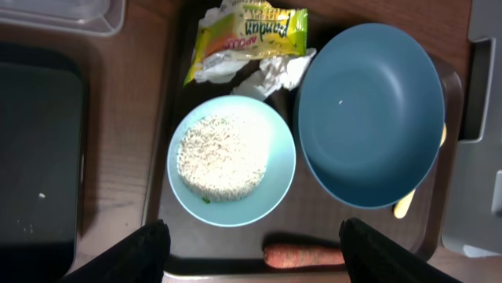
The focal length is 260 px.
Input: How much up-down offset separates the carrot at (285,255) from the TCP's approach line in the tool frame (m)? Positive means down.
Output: 0.166
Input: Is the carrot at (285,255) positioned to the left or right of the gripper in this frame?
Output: right
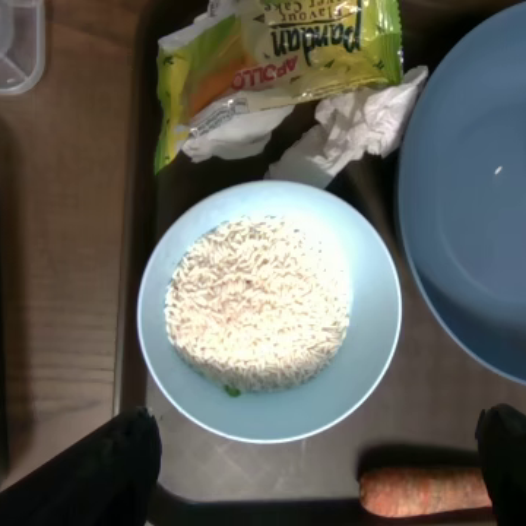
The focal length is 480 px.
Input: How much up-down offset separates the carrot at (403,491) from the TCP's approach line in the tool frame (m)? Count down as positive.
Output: 0.155
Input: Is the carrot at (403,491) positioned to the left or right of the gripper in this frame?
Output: right
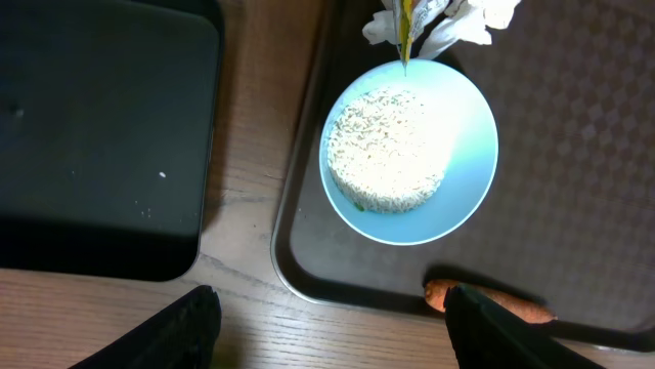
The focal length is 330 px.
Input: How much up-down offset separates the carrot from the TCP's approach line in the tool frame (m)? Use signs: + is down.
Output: 0.155
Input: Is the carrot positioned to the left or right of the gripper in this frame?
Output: right
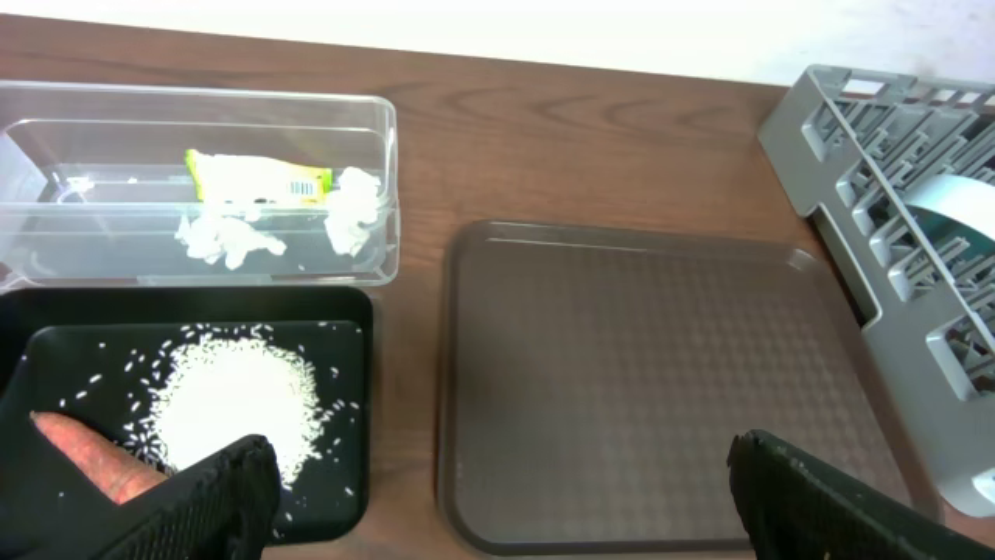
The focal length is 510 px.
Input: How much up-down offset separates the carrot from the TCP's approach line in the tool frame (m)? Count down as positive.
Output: 0.186
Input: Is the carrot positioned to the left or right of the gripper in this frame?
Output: left
